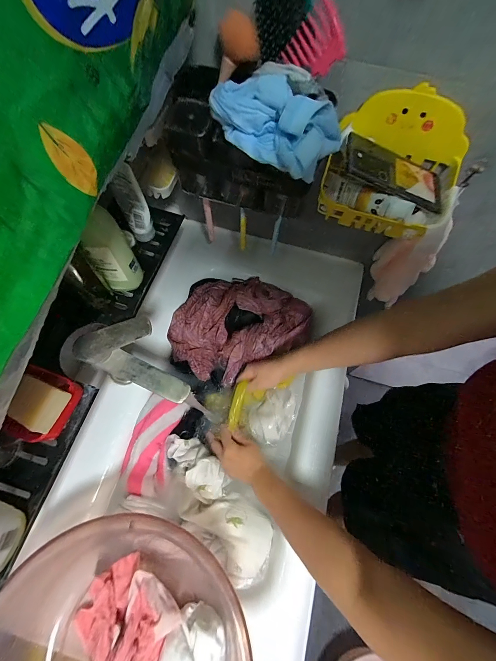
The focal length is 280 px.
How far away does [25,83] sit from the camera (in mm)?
160

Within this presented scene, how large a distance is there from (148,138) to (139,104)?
19.1cm

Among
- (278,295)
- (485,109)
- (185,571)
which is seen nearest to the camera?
(485,109)

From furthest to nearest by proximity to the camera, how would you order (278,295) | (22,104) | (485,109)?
(278,295) → (485,109) → (22,104)

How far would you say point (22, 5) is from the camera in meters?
0.148

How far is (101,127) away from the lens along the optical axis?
0.205 metres

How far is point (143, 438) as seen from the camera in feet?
1.744

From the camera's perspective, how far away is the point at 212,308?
0.598 m

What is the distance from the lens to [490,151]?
0.408 m

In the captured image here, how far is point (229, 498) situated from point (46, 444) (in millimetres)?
314

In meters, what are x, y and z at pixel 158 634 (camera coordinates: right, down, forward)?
(-0.117, 0.400, 0.371)

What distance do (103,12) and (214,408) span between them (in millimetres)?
550

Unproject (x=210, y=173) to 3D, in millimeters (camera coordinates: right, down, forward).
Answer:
(-58, -243, 435)

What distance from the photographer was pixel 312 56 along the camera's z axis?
1.090 feet

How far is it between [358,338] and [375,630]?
1.087ft

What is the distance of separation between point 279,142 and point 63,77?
0.758 feet

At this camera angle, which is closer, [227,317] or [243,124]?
[243,124]

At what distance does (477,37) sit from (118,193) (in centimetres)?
49.0

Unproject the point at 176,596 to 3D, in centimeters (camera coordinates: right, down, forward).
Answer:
(-11.2, 41.5, 44.1)

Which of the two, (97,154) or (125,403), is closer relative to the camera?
(97,154)

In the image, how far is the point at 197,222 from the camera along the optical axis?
711 mm

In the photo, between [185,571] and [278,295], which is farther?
[278,295]

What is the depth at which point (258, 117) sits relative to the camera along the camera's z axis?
329 millimetres
